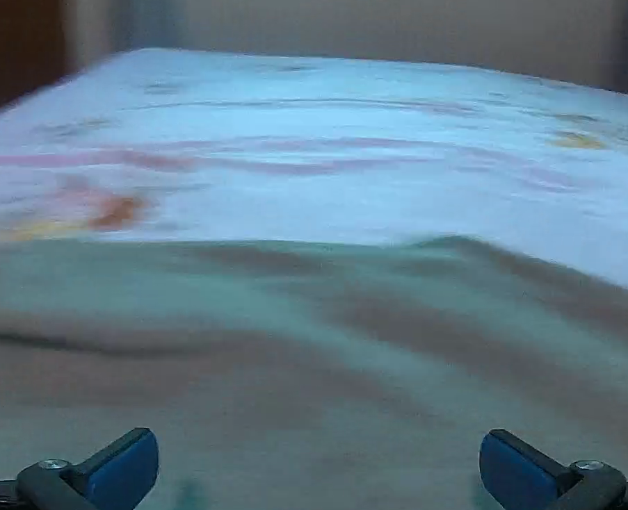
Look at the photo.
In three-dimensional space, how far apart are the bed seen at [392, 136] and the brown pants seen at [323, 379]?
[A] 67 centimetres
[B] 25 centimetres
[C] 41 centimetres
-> C
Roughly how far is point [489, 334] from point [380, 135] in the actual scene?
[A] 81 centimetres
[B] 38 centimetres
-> B
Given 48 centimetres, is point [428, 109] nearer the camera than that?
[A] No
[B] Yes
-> A
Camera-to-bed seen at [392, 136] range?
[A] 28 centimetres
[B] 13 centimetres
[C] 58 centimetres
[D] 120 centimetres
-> C
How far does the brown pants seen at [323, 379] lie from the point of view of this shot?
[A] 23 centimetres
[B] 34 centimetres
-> A
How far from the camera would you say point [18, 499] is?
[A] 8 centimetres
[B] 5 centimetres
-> A
